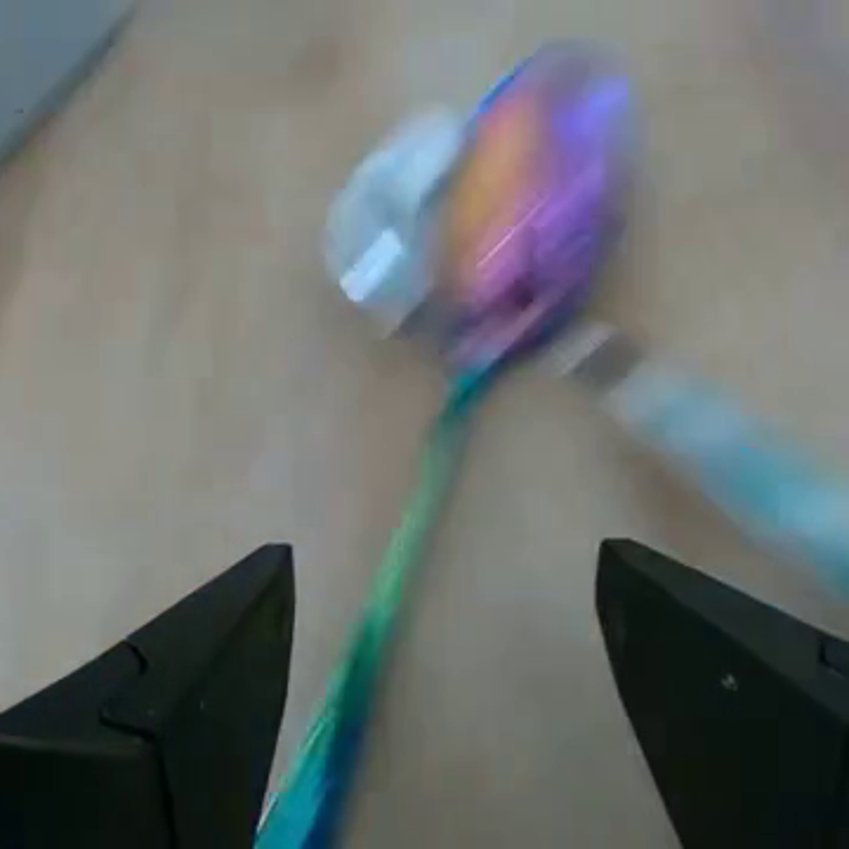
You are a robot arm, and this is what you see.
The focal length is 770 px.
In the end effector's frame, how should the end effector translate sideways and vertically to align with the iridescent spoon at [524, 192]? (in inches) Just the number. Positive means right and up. 0.7, 1.9
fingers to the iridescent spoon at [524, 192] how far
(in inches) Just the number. 2.7
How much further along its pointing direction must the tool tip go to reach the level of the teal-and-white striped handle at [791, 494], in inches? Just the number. 0.4
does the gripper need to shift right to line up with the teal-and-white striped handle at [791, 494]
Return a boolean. True
